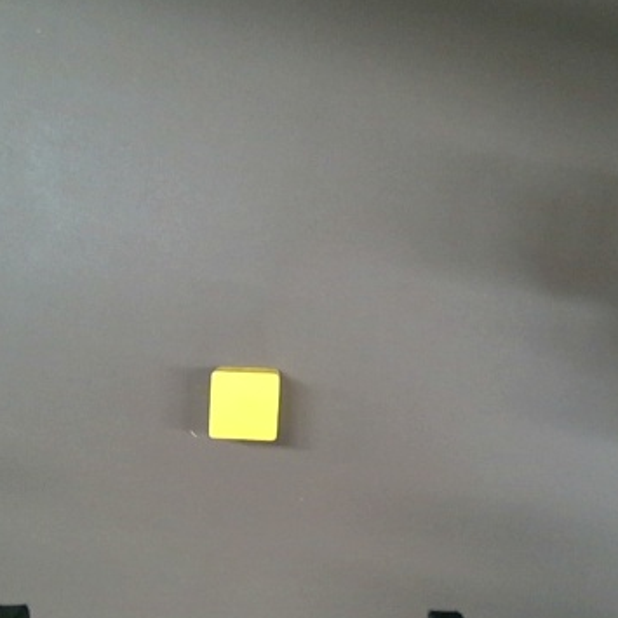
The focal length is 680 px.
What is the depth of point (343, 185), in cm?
52.0
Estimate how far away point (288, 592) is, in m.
0.55
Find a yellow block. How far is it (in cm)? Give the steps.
Position in the image: (242, 392)
Opposite edges: (244, 368), (244, 439)
Size in pixels = 439 - 368 = 71 px
True size ~ 5.2 cm
Distance = focal length * true size / size in pixels = 680 * 5.2 / 71 = 49.8 cm
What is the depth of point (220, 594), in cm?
55.1
